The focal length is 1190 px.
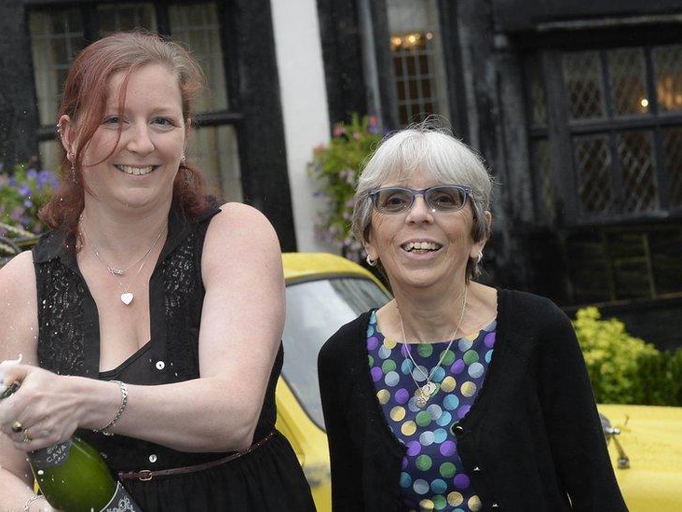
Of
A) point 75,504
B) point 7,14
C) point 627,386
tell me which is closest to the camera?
point 75,504

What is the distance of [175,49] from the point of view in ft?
8.24

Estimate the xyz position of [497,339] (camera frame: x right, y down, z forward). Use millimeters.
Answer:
(355, 188, 2697)

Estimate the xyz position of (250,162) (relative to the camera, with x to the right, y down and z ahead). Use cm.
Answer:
(-73, -75, 952)

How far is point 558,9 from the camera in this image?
9.64 meters

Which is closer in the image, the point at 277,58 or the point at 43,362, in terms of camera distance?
the point at 43,362

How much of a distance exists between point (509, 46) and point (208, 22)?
2476 mm

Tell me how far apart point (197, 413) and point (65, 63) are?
25.1 feet

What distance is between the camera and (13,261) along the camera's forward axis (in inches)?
102

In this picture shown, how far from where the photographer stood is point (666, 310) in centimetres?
1000

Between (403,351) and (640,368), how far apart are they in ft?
12.8

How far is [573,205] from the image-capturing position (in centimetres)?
991

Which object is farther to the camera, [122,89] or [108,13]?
[108,13]

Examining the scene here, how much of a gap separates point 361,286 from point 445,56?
18.6 ft

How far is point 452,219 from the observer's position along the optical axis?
8.96 feet

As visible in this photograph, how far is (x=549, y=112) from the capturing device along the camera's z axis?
32.4ft

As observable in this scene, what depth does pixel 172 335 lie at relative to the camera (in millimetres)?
2433

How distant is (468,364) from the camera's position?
270 centimetres

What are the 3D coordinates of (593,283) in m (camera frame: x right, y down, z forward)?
(2.08, 0.22, 9.89)

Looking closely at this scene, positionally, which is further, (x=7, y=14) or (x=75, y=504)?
(x=7, y=14)

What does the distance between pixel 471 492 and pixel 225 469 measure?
54cm

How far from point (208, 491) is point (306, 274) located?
1873 mm

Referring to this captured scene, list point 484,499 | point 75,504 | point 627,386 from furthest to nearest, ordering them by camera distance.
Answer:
point 627,386 → point 484,499 → point 75,504
